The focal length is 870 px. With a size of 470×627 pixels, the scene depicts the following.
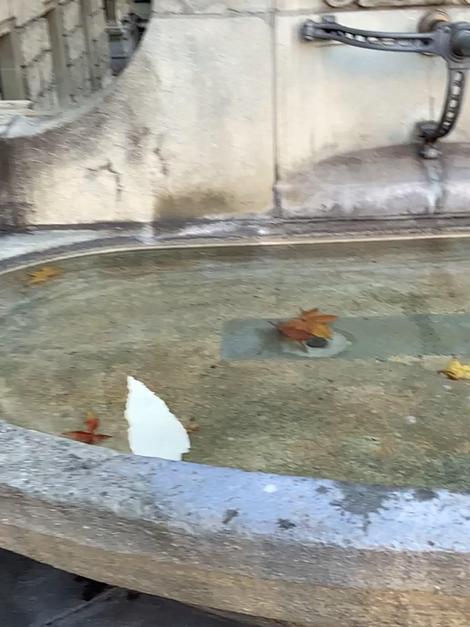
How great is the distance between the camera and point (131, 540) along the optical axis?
4.40 feet

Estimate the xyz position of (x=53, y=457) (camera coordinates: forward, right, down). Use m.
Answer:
(1.45, -0.30, 0.24)

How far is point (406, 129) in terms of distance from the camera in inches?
99.1

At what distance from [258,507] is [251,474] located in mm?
95

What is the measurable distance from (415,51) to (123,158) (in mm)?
844

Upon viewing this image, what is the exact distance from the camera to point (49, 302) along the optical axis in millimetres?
2419

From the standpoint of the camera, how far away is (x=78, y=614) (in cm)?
218

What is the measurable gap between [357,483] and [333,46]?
1.18 m

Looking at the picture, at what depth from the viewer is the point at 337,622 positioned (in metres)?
1.41

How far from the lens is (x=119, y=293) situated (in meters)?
2.51

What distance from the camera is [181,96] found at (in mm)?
2359

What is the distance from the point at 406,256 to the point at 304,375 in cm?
52

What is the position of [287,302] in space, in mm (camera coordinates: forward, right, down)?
(2584, 157, -34)

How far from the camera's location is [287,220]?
2497mm

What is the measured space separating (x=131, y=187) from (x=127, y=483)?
4.15 ft

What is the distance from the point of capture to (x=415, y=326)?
8.77 feet

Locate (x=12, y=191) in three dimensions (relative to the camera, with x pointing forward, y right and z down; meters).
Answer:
(2.44, -0.61, -0.34)
